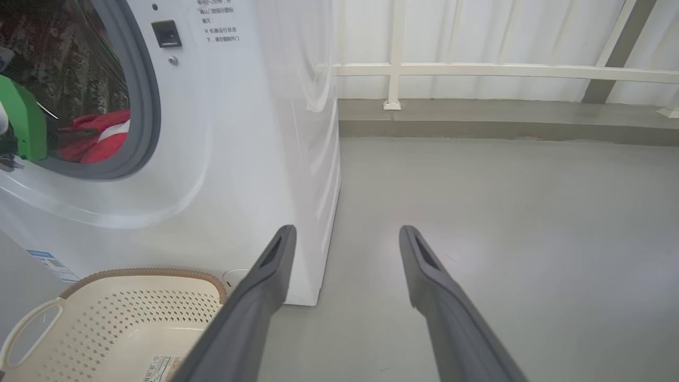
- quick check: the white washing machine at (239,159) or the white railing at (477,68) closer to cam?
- It looks like the white washing machine is nearer.
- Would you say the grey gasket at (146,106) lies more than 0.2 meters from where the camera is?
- Yes
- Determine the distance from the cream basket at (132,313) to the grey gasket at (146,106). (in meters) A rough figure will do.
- Best guess: 0.41 meters.
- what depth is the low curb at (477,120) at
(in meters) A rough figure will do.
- Estimated at 1.01 meters.
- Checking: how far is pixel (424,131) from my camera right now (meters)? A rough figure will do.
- Depth: 1.05 meters.
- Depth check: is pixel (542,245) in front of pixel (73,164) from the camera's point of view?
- No
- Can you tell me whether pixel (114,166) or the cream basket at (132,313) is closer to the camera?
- I'd say pixel (114,166).
